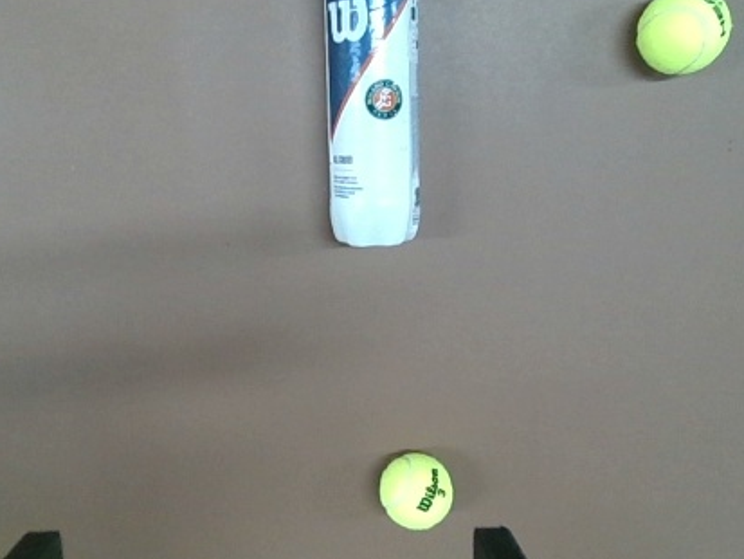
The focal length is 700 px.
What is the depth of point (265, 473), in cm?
69.0
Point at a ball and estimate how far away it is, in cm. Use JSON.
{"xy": [685, 22], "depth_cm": 52.0}
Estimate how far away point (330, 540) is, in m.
0.71
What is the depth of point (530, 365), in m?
0.65
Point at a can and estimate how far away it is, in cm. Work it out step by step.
Location: (370, 2)
Opposite edges: (329, 107), (417, 106)
Apparent size = sqrt((417 - 329)^2 + (107 - 106)^2) = 88 px
True size ≈ 7.0 cm
Distance from the camera = focal length * true size / apparent size = 700 * 7.0 / 88 = 55.7 cm
